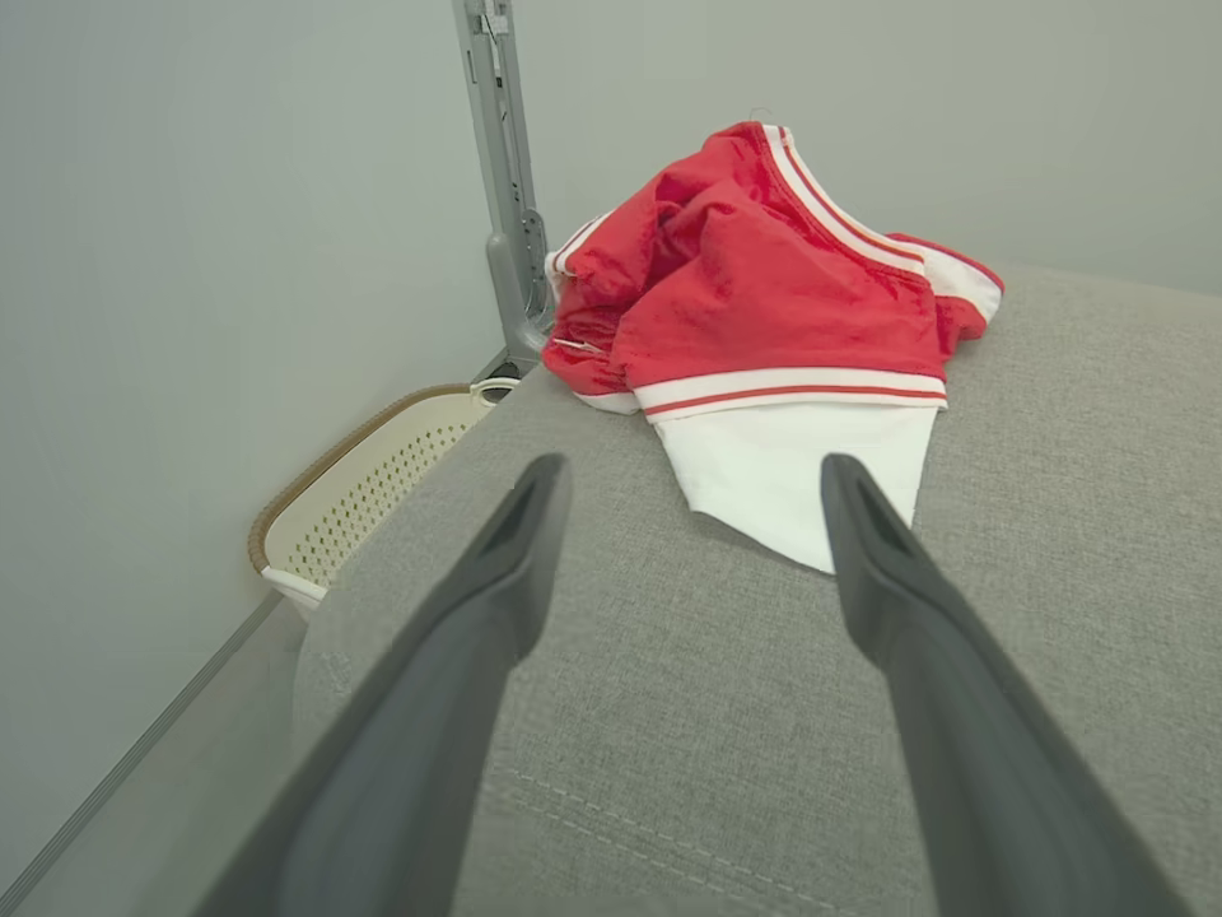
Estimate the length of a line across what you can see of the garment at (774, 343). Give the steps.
Physical size: about 21.5 cm
Edges: (594, 219), (927, 449)
Apparent size = sqrt((927 - 594)^2 + (449 - 219)^2) = 405 px
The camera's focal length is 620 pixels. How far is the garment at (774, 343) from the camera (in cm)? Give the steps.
Distance from the camera = focal length * physical size / apparent size = 620 * 21.5 / 405 = 32.9 cm
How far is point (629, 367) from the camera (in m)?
0.309
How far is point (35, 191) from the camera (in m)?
0.352
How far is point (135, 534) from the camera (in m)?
0.447
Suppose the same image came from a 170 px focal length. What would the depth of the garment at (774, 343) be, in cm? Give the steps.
Distance from the camera = focal length * physical size / apparent size = 170 * 21.5 / 405 = 9.0 cm
